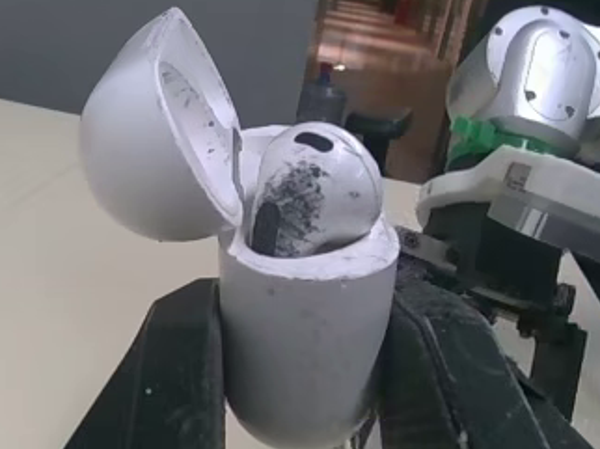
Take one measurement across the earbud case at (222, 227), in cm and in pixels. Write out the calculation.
True span ≈ 4.3 cm
Opposite edges: (92, 94), (371, 381)
Span in pixels = sqrt((371 - 92)^2 + (381 - 94)^2) = 400 px
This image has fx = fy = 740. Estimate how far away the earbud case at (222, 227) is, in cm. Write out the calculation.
Depth = focal length * true span / span in pixels = 740 * 4.3 / 400 = 8.0 cm
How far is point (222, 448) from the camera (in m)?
0.07
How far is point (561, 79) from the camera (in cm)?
27.6
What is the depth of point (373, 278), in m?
0.08
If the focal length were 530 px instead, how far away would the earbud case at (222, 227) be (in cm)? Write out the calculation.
Depth = focal length * true span / span in pixels = 530 * 4.3 / 400 = 5.7 cm
